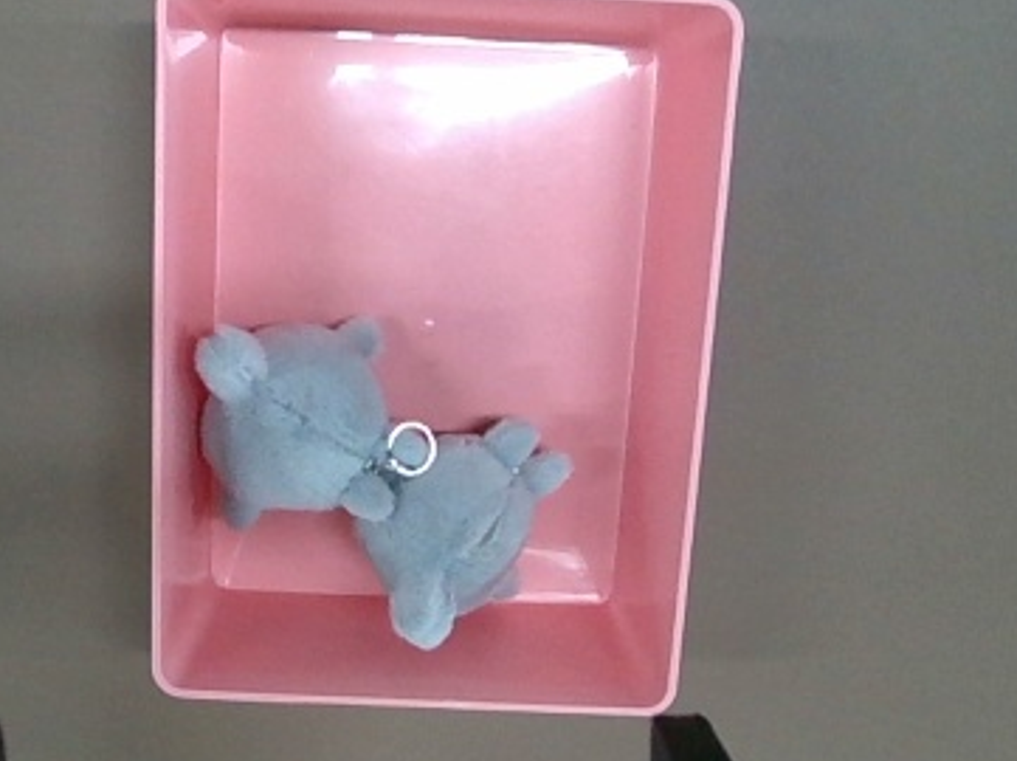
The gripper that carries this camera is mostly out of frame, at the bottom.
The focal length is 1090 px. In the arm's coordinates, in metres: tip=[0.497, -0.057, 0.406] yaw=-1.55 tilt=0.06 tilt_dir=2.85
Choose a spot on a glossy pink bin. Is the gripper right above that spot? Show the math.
Glossy pink bin: at (480, 167)
Going straight down, the gripper lands at: (386, 321)
Offset right in the picture ≈ 0.050 m
Offset up in the picture ≈ 0.078 m
Picture right, in the arm's axes = (cos(yaw), sin(yaw)) = (cos(-1.55), sin(-1.55)) = (0.021, -1.000)
Picture up, in the arm's axes = (-sin(yaw), cos(yaw)) = (1.000, 0.021)
Move = offset right × picture right + offset up × picture up = 0.050 × (0.021, -1.000) + 0.078 × (1.000, 0.021) = (0.079, -0.048) m
New position = tip + move = (0.497, -0.057) + (0.079, -0.048) = (0.576, -0.105) m
Distance to move = √(0.079² + (-0.048)²) = 0.092 m
Lined up (within 0.02 m)? 0.092 ≥ 0.02, so no
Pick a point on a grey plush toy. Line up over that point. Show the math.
Grey plush toy: at (446, 545)
Going straight down, the gripper lands at: (386, 321)
Offset right in the picture ≈ 0.029 m
Offset up in the picture ≈ -0.097 m
Picture right, in the arm's axes = (cos(yaw), sin(yaw)) = (cos(-1.55), sin(-1.55)) = (0.021, -1.000)
Picture up, in the arm's axes = (-sin(yaw), cos(yaw)) = (1.000, 0.021)
Move = offset right × picture right + offset up × picture up = 0.029 × (0.021, -1.000) + (-0.097) × (1.000, 0.021) = (-0.096, -0.031) m
New position = tip + move = (0.497, -0.057) + (-0.096, -0.031) = (0.401, -0.088) m
Distance to move = √((-0.096)² + (-0.031)²) = 0.101 m
Lined up already (within 0.02 m)? 0.101 ≥ 0.02, so no
